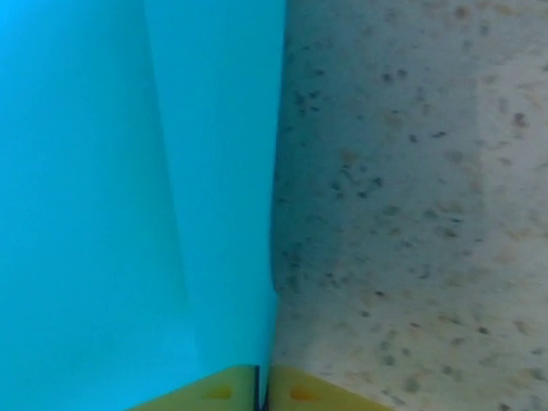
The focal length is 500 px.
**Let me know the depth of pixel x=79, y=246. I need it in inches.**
6 inches

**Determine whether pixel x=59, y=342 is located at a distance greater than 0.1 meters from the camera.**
yes

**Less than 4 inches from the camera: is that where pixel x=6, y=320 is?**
no

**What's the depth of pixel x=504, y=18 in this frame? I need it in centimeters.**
10 centimeters

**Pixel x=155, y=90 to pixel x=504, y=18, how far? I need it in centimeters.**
9 centimeters

